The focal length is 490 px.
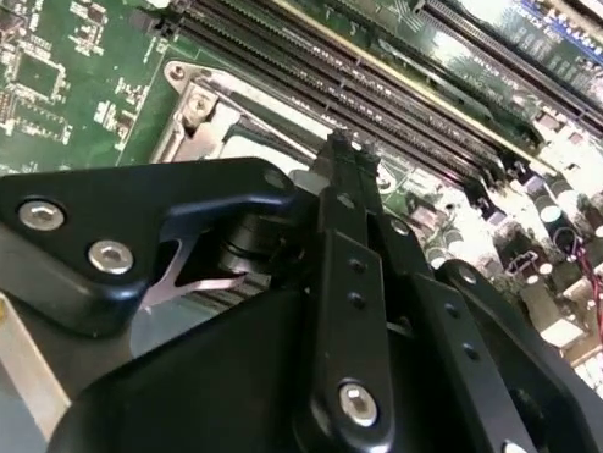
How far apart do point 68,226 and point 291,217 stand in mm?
51

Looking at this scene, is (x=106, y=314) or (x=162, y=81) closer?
(x=106, y=314)

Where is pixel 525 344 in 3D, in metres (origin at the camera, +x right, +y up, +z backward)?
(0.046, -0.024, -0.100)

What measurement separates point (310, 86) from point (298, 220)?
7.9 cm

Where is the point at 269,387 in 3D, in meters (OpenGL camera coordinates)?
(-0.004, -0.022, -0.068)

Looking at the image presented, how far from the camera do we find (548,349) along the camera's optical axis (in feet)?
0.333

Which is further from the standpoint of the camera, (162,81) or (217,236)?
(162,81)

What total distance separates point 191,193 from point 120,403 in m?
0.047

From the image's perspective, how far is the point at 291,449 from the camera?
0.062m

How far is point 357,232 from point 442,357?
1.44 inches

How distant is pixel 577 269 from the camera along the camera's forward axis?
219 mm

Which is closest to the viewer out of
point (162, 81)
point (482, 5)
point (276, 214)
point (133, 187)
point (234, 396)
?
point (234, 396)

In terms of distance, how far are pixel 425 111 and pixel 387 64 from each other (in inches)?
1.76

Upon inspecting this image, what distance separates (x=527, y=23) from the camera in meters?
0.159

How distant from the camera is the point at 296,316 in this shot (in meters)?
0.083

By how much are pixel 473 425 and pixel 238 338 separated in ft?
0.116

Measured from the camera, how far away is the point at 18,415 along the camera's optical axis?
0.187 m

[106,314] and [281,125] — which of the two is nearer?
[106,314]

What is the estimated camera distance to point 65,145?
0.198 m

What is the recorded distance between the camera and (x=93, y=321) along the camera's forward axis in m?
0.071

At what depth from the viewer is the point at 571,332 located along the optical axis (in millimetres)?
219

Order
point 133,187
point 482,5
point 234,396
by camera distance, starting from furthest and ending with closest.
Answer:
point 482,5, point 133,187, point 234,396

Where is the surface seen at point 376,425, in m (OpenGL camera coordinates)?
(0.010, -0.025, -0.063)
